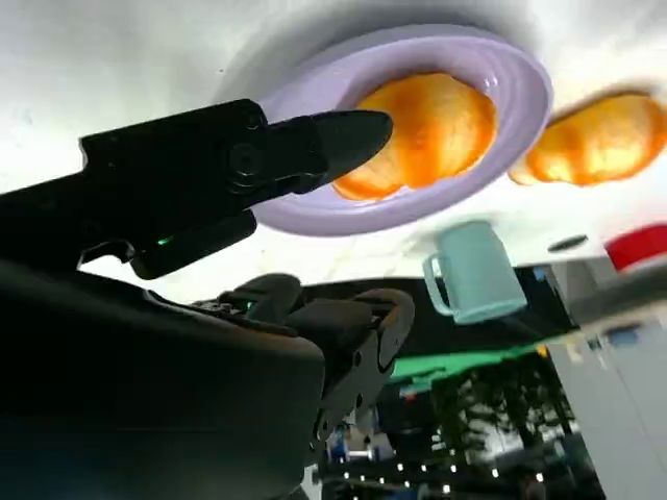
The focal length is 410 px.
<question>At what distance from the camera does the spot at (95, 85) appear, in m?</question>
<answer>approx. 0.184 m</answer>
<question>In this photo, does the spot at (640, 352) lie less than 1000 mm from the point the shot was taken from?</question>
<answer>nope</answer>
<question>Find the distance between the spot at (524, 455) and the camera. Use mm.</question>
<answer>approx. 3966 mm</answer>
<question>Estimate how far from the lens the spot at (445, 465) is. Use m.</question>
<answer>approx. 4.134 m</answer>
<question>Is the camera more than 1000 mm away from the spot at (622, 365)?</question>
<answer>yep</answer>
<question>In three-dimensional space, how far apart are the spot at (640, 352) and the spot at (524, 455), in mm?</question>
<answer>approx. 2684 mm</answer>
